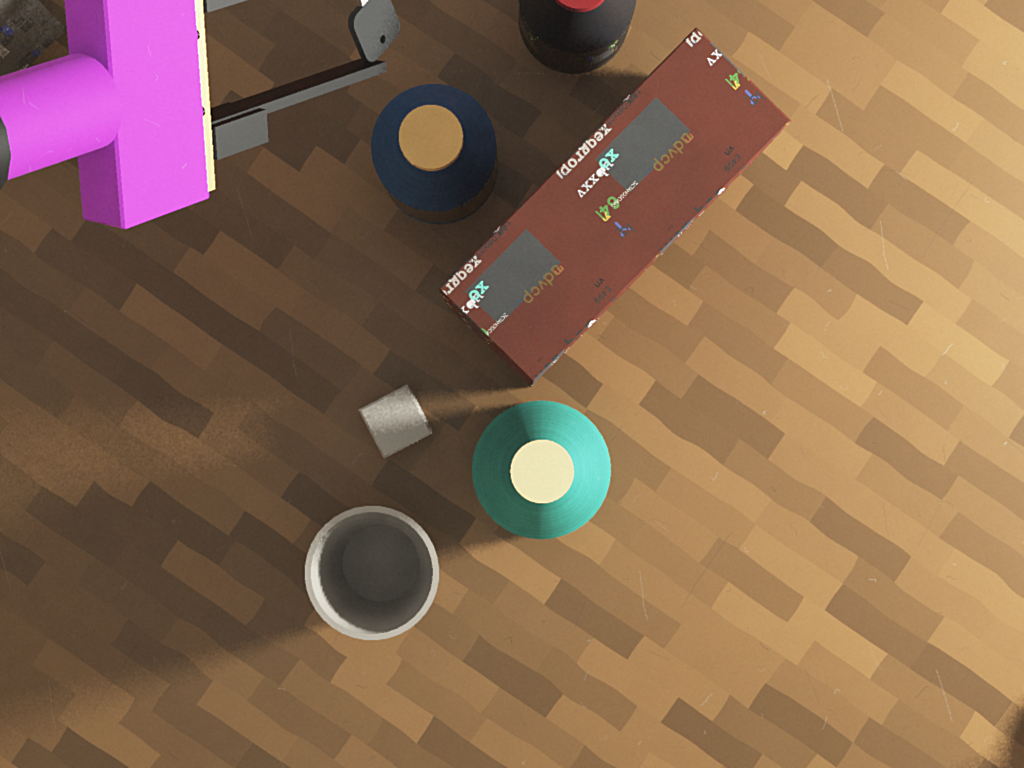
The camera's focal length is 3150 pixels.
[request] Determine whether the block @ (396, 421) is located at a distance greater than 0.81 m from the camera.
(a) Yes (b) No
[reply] a
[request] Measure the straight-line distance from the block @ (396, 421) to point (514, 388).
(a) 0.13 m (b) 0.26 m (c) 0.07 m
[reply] c
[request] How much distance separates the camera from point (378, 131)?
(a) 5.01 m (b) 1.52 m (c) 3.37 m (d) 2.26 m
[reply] b
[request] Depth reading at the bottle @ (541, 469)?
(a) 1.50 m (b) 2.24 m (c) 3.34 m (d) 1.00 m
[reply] a
